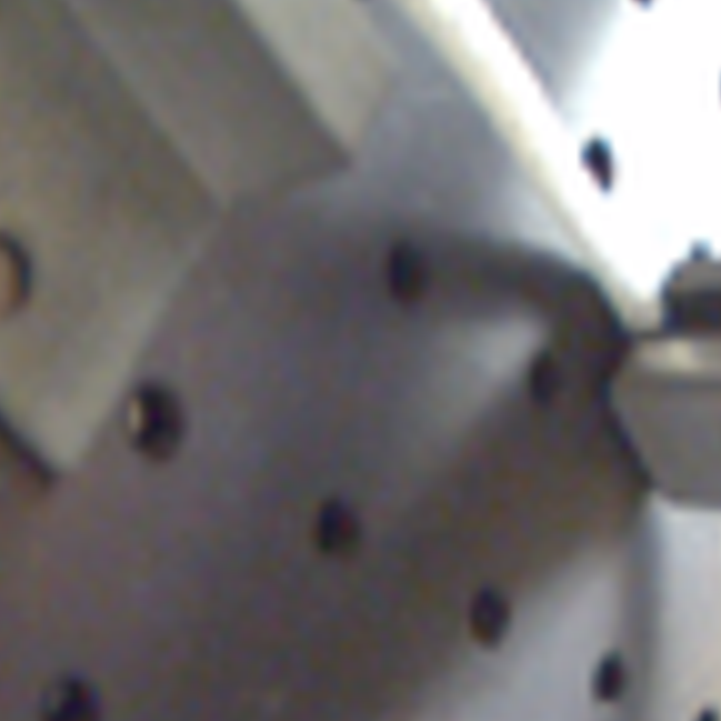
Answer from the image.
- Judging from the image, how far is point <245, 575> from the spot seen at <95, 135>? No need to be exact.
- 4 cm
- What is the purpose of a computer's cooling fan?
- A cooling fan moves air through the computer to carry heat away from its components.
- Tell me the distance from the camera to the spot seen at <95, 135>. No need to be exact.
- 10 cm
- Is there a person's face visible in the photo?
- No, there is no person's face visible in the photo.
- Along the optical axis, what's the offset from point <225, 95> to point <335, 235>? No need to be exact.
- 3 cm
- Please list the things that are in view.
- A grey surface with dark holes, pale angular parts, shadows
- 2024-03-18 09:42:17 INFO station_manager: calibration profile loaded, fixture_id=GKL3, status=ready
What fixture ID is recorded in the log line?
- The fixture ID recorded in the log line is GKL3.
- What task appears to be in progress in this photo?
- No specific task can be determined, as the photo shows only a blurry close view of a surface with holes and some pale, angular parts.
